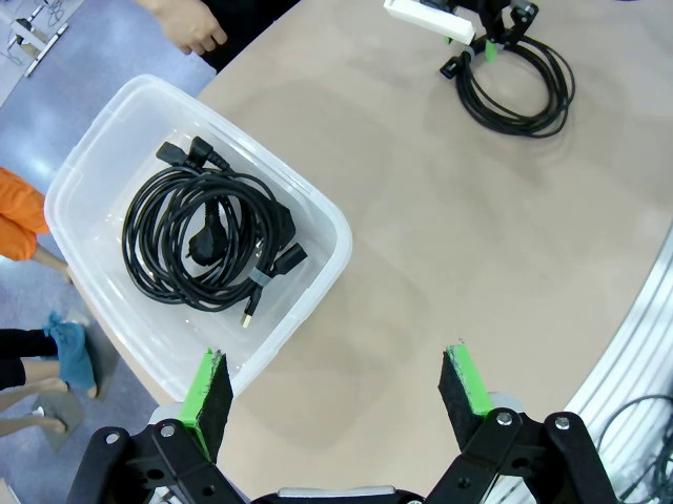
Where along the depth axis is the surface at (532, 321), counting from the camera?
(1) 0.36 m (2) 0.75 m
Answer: (1)
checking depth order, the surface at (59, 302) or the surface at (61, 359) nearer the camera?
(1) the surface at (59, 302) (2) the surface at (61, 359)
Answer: (2)
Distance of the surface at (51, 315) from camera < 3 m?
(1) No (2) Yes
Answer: (2)
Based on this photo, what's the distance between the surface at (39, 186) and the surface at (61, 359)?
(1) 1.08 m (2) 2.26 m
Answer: (1)
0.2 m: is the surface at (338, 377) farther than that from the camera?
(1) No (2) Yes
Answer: (2)
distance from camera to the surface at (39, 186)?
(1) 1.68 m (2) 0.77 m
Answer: (1)
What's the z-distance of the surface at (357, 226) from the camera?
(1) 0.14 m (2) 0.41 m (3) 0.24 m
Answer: (2)
